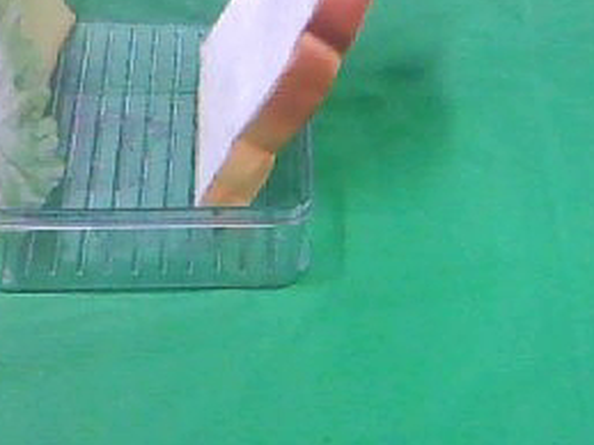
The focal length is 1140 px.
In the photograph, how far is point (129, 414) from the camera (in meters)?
0.42

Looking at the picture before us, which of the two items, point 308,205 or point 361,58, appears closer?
point 308,205

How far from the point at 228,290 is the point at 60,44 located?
0.576ft

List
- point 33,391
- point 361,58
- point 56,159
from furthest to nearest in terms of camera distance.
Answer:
point 361,58
point 56,159
point 33,391

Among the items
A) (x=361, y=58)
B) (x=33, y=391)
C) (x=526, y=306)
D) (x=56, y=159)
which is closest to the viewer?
(x=33, y=391)

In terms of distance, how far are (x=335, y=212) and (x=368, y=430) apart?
113 mm

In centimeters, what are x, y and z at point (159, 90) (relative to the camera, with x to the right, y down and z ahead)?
(-6.4, -6.1, 54.6)

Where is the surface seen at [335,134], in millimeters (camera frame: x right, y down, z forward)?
(18, -40, 528)

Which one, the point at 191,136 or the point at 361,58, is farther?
the point at 361,58

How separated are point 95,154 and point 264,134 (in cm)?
9.8

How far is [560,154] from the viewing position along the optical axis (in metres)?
0.52

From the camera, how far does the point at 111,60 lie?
0.56 m

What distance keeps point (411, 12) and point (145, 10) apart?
0.13m

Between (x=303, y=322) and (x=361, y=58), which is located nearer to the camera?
(x=303, y=322)

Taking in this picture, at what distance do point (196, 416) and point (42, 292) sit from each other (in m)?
0.09

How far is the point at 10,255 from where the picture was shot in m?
0.45

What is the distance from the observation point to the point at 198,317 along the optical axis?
45.1 cm

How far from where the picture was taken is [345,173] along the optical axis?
1.673ft

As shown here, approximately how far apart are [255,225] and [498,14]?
22.8cm

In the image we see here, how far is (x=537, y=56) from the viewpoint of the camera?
1.875ft

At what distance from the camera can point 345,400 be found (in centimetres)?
42.4

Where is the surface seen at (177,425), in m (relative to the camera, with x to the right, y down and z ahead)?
(-0.043, 0.074, 0.415)

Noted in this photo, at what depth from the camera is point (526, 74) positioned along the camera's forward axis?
1.841ft
